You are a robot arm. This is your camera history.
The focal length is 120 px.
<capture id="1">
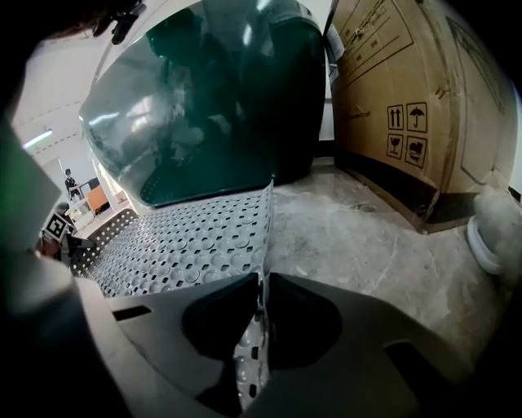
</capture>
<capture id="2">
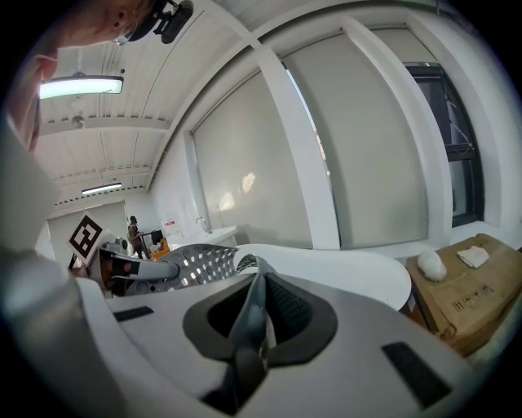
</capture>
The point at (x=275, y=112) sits 100.8 centimetres from the camera.
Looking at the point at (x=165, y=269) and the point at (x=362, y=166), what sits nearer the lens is the point at (x=165, y=269).
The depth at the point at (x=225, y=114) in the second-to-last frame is 22.9 centimetres.
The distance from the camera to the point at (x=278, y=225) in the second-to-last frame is 20.1 centimetres.
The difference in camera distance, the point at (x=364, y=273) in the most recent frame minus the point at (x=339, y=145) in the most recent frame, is -18.6 centimetres.
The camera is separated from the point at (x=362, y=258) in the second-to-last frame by 11.7 centimetres.
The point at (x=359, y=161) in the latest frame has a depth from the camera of 77.4 centimetres.
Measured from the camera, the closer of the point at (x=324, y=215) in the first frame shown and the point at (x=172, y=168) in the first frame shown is the point at (x=324, y=215) in the first frame shown.
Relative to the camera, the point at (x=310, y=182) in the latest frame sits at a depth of 88.7 centimetres.
